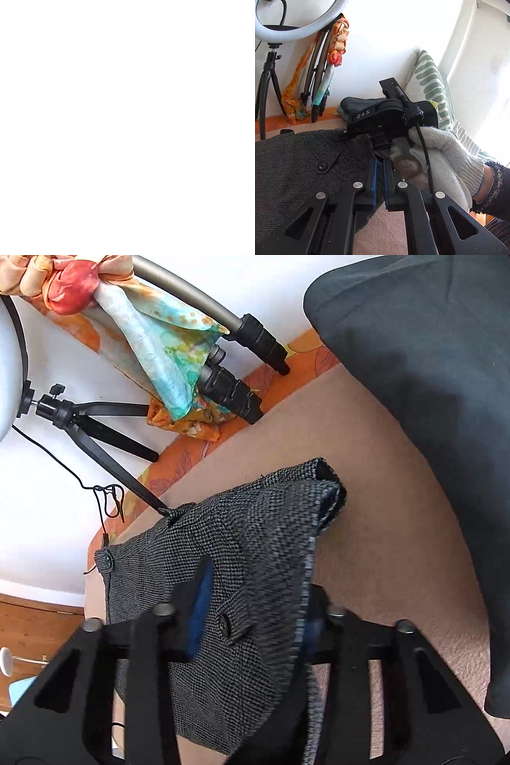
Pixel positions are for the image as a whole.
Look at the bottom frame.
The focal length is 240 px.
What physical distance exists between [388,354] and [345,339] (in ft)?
0.104

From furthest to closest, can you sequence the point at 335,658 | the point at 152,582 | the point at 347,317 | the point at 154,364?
the point at 152,582, the point at 154,364, the point at 347,317, the point at 335,658

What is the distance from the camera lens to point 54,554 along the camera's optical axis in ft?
2.070

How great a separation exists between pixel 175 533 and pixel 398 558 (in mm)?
161

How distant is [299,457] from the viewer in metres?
0.179

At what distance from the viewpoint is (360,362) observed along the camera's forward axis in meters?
0.096

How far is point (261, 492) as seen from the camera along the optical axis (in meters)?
0.142

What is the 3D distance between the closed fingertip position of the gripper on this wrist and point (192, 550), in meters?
0.060

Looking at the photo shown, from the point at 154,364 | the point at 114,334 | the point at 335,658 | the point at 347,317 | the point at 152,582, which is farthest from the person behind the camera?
the point at 152,582

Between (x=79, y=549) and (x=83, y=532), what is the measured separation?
0.169m

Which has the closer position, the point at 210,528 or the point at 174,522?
the point at 210,528

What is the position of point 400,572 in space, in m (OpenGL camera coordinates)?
(0.082, -0.036, -0.115)

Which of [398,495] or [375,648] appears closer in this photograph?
[375,648]

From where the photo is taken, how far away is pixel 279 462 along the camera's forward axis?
190mm

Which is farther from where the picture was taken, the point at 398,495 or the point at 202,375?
the point at 202,375

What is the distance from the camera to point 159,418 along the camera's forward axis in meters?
0.206

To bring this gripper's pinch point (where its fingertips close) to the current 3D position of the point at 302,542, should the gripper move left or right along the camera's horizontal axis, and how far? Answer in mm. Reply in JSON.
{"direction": "right", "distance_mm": 25}

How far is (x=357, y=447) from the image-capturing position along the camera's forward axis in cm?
14.9

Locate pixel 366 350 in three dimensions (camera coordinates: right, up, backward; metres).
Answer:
(0.053, 0.074, -0.087)

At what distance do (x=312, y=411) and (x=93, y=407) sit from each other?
22.0cm

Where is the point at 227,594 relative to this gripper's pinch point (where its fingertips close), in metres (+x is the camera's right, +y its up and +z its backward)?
(-0.014, -0.022, -0.020)

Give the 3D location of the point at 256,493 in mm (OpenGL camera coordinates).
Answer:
(1, 10, -146)

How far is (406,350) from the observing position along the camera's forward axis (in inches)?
2.68

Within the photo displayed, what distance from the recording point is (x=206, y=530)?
16.5cm

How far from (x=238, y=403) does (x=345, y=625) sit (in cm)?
17.7

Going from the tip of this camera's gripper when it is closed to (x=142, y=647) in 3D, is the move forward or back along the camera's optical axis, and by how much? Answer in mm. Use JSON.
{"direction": "back", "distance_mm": 71}

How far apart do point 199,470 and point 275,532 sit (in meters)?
0.166
